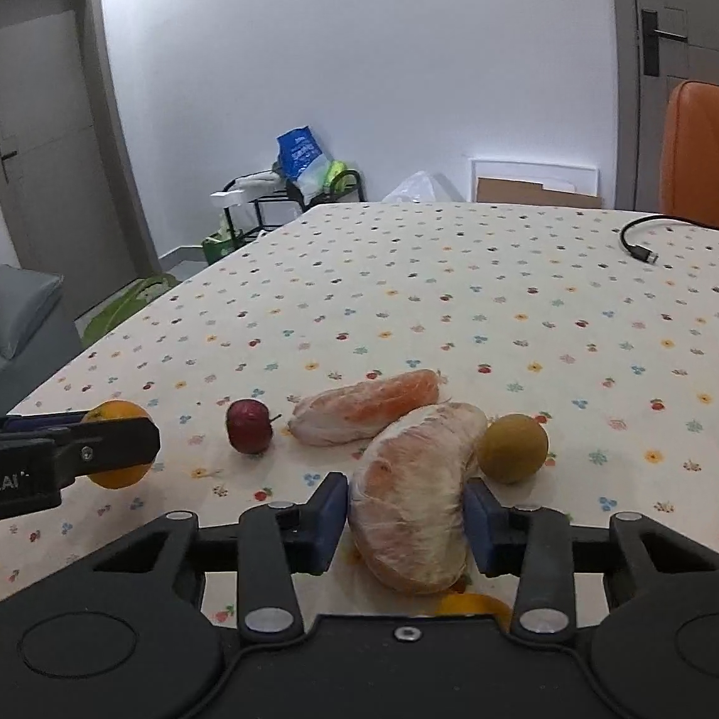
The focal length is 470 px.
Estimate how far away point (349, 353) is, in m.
0.262
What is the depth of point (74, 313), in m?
2.114
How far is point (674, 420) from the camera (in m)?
0.189
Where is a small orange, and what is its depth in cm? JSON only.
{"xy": [455, 603], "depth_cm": 11.9}
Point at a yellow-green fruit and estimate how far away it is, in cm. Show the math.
Location: (514, 444)
Edges: (494, 480), (532, 419)
Span in pixels = √((532 - 494)² + (480 - 419)²) = 72 px
Actual span ≈ 2.7 cm
Depth = focal length × actual span / span in pixels = 470 × 2.7 / 72 = 17.6 cm
